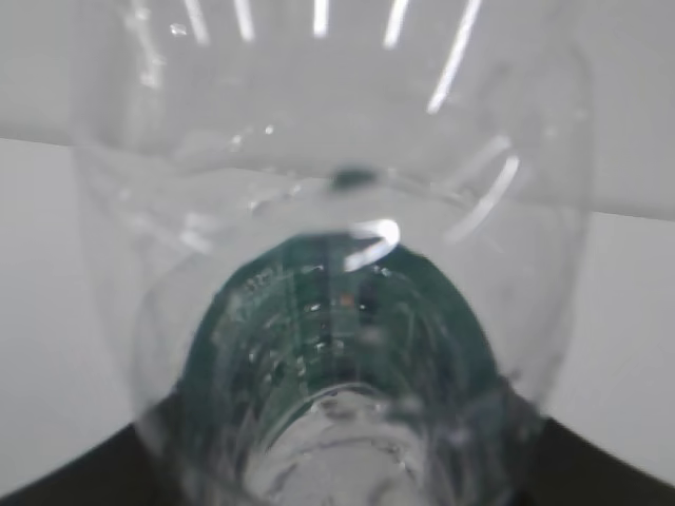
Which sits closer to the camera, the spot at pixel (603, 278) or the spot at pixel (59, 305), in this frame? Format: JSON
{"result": "spot at pixel (59, 305)"}
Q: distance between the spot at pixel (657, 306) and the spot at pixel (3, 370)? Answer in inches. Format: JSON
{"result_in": 16.5}
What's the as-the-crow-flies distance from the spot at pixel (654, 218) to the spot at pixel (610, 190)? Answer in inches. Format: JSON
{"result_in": 2.3}
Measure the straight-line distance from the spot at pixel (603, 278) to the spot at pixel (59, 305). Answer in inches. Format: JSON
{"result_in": 14.8}
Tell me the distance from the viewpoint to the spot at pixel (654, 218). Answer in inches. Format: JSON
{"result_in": 19.4}
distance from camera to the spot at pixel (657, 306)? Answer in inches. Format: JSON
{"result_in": 14.6}
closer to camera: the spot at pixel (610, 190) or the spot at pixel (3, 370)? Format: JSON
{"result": "spot at pixel (3, 370)"}
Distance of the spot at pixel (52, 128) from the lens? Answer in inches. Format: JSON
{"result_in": 18.6}
